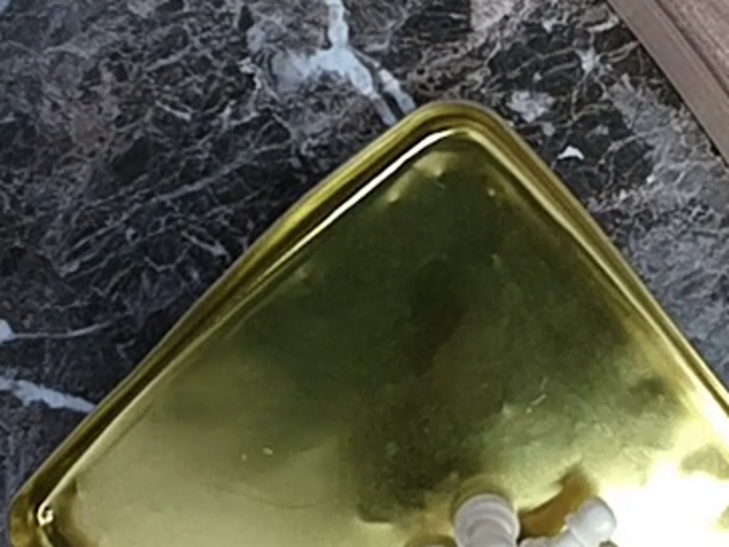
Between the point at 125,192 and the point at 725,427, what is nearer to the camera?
the point at 725,427

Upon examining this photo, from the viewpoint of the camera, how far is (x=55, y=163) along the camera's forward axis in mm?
180

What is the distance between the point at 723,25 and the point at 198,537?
0.18 metres

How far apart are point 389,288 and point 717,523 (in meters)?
0.11

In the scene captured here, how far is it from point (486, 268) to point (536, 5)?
0.07 meters

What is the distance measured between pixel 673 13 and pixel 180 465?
0.17 metres

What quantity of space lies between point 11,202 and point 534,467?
6.34 inches

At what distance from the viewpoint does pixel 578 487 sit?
162 millimetres

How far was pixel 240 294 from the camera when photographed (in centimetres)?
16.9

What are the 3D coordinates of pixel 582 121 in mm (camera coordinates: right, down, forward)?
(55, -39, 166)

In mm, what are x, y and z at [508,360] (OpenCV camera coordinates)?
(35, 21, 164)

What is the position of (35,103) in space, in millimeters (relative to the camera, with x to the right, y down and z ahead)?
(-95, -50, 181)

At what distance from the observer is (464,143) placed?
165 millimetres

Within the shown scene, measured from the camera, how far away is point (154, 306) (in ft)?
0.58

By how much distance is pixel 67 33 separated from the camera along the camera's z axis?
180mm

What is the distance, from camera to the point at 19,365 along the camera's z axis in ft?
0.59

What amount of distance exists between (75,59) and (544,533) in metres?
0.18

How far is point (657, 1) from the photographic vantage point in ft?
0.46

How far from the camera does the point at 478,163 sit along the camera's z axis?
165 millimetres
